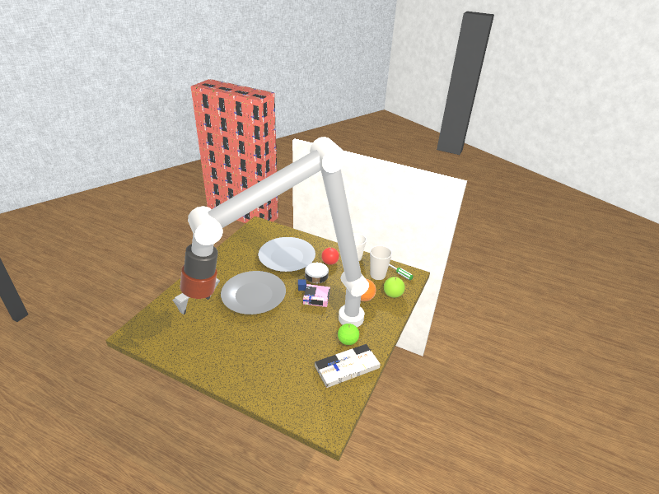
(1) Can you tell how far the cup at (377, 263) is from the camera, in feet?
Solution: 5.2 feet
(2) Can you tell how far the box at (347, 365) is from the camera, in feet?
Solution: 4.3 feet
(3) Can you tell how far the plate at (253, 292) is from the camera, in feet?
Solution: 5.1 feet
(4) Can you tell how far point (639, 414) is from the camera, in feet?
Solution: 7.2 feet
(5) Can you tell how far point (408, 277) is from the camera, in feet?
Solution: 5.4 feet
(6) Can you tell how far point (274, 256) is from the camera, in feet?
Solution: 5.6 feet
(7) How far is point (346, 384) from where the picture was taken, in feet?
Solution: 4.2 feet
